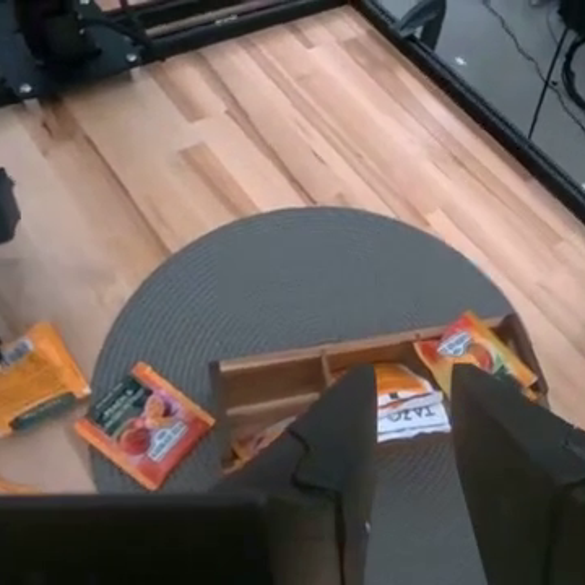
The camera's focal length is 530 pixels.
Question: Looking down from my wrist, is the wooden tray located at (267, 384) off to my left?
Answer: yep

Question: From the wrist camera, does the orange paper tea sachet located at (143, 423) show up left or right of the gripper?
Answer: Easy: left.

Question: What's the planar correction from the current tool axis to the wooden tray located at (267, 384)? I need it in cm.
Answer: To center the wooden tray located at (267, 384) on the tool axis, the gripper moves 8.8 cm left and 14.5 cm down.

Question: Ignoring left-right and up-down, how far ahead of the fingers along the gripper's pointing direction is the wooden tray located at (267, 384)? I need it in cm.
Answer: 25.1 cm or so.

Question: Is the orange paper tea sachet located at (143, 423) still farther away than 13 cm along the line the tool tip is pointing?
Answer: yep

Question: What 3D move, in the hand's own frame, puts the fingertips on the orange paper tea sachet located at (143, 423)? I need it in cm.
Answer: Move the gripper 17.8 cm left, 16.8 cm down and 23.4 cm forward.

